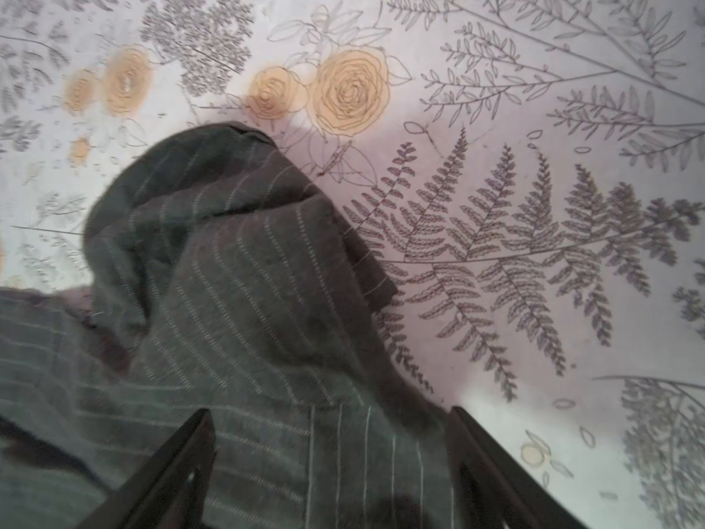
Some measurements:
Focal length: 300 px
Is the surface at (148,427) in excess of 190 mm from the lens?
No.

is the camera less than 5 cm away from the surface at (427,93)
No.

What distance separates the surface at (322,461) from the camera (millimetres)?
120 mm or so.

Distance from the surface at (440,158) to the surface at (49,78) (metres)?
~0.27 m

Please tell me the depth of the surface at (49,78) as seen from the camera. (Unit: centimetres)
It's about 19 cm away.

